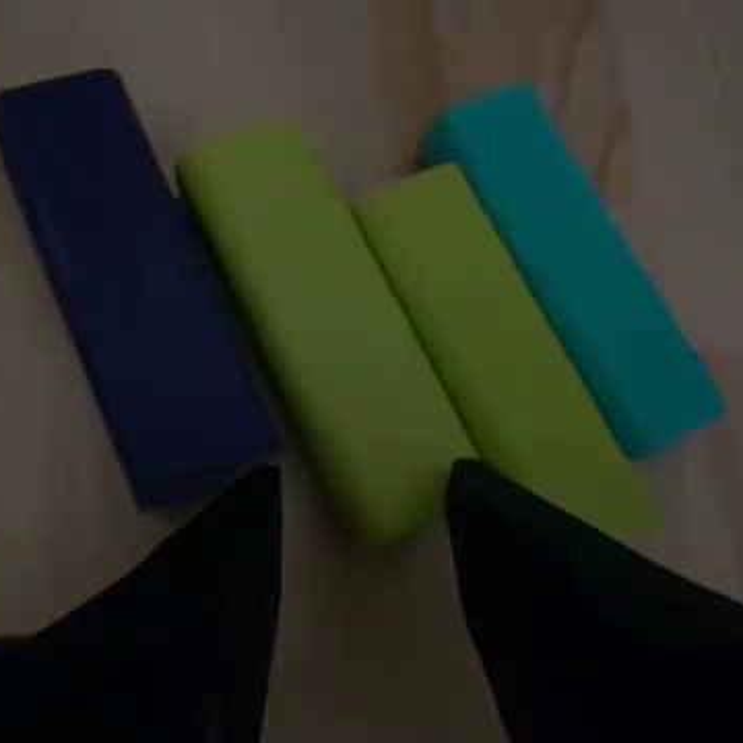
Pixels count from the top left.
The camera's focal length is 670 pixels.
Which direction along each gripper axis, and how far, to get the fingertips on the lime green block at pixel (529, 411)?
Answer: 2.7 cm right, 1.2 cm up and 0.7 cm forward to reach the lime green block at pixel (529, 411).
